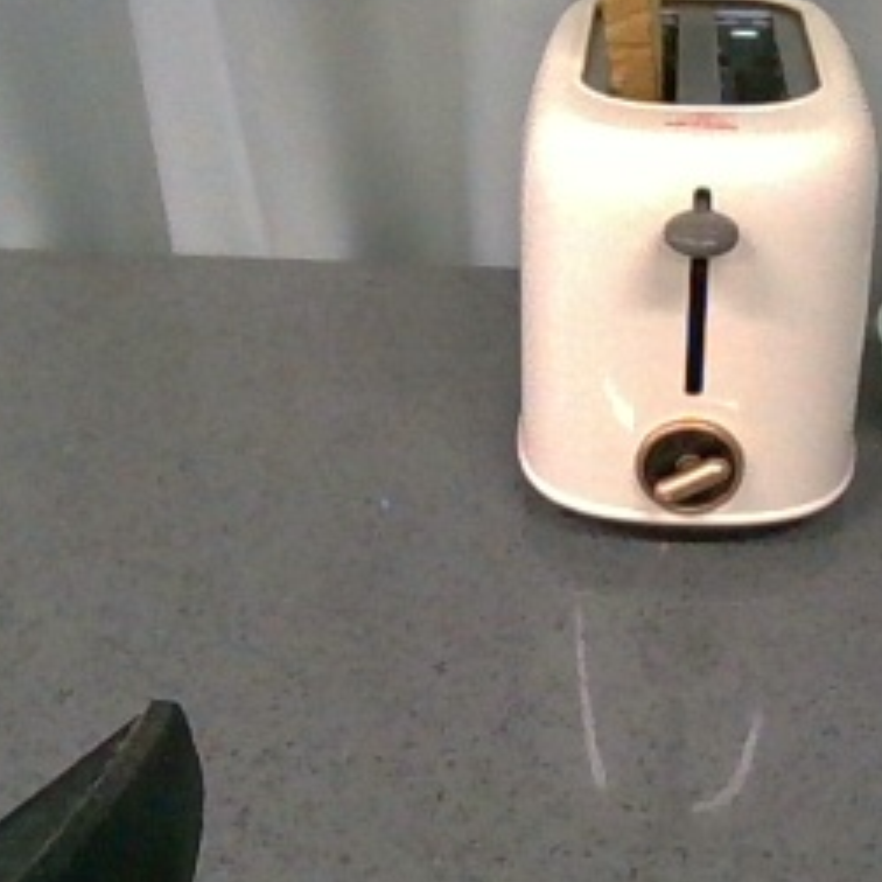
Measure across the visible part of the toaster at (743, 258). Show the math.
Actual span ~ 12.2 cm
Edge pixels: (522, 255), (868, 260)
Span in pixels = sqrt((868 - 522)**2 + (260 - 255)**2) = 346 px
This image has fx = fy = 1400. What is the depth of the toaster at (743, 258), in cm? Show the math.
Depth = focal length * actual span / span in pixels = 1400 * 12.2 / 346 = 49.4 cm
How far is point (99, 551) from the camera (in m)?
0.540
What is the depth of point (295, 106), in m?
0.721
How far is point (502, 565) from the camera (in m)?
0.535
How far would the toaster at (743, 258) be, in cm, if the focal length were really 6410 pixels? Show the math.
Depth = focal length * actual span / span in pixels = 6410 * 12.2 / 346 = 226.0 cm
